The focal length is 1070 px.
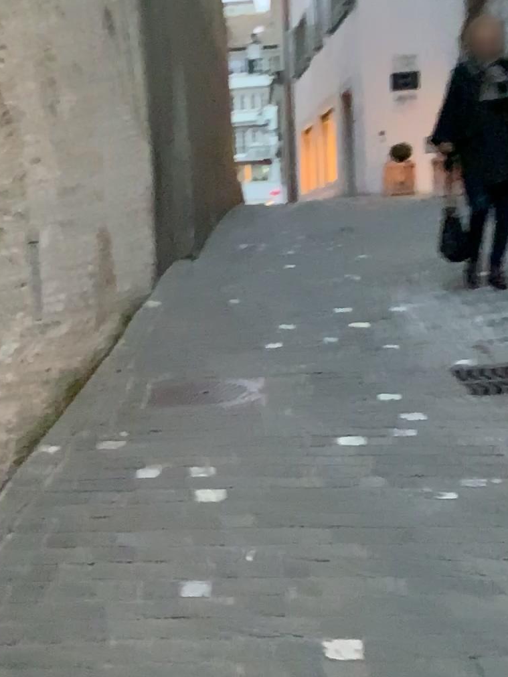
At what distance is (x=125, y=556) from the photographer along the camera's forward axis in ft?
9.59

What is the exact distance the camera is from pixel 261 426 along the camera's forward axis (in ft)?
13.4

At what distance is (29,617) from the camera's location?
2562 mm

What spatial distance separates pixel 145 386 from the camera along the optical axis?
4780mm

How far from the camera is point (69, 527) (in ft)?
10.3

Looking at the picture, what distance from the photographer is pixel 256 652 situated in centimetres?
240

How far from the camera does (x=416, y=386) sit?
4594 millimetres

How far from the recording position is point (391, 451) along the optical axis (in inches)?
149

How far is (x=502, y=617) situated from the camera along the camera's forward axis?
8.39 feet
